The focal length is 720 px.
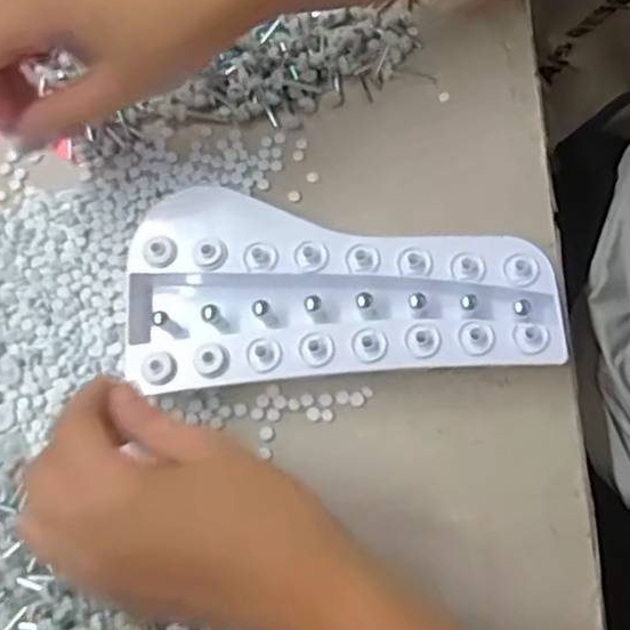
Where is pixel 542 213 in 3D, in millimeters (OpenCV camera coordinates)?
(135, -60, 423)

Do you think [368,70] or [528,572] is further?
[368,70]

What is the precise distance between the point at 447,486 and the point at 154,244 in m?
0.20

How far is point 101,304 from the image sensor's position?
0.43 meters

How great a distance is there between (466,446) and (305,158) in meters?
0.20

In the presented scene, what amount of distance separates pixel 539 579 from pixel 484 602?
0.098ft

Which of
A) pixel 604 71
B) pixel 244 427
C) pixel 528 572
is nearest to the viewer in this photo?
pixel 528 572

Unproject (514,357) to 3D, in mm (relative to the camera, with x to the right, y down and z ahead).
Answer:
(101, 22, 363)

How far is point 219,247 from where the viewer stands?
15.50 inches

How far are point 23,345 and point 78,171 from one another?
0.369 feet

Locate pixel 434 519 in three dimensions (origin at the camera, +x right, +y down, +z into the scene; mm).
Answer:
(62, 106, 375)

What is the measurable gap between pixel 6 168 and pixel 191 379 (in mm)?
196

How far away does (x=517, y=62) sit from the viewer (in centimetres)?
45.3

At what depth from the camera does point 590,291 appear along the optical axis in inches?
17.81

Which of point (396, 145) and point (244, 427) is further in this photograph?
point (396, 145)

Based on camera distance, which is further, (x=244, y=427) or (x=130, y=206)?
(x=130, y=206)

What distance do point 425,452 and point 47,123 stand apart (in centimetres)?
25.5

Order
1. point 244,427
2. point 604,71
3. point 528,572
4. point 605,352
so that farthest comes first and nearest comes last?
point 604,71, point 605,352, point 244,427, point 528,572

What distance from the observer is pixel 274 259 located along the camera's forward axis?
0.39m

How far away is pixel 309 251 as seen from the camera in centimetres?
38.9

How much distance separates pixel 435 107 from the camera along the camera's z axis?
0.45 m

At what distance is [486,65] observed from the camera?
0.46 metres

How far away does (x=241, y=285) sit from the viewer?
16.33 inches
